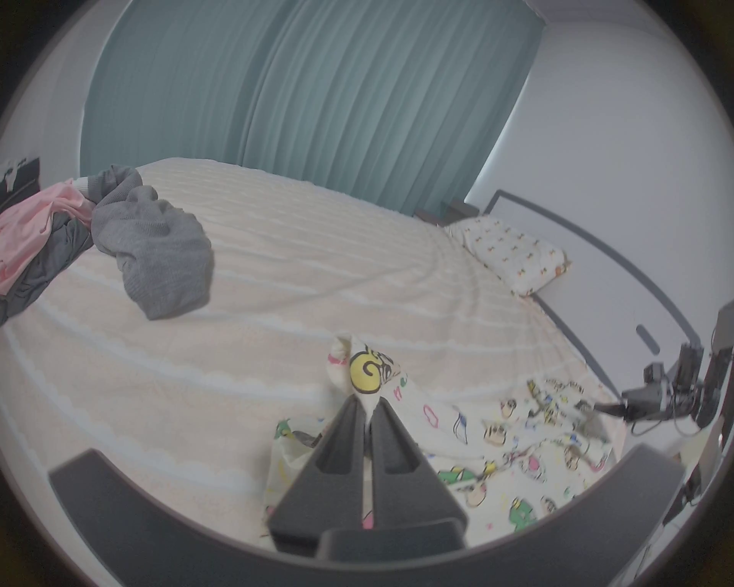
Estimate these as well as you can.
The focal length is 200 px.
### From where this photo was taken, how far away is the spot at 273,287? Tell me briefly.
Somewhere near 250 millimetres.

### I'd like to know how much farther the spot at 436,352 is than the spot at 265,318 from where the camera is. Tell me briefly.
59 millimetres, approximately.

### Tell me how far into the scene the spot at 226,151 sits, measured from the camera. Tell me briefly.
I'd estimate 897 millimetres.

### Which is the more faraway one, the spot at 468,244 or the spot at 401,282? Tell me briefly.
The farther one is the spot at 468,244.

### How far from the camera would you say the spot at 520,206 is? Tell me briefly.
Depth: 1001 millimetres.

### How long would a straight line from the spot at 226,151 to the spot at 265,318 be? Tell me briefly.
I'd say 1364 millimetres.

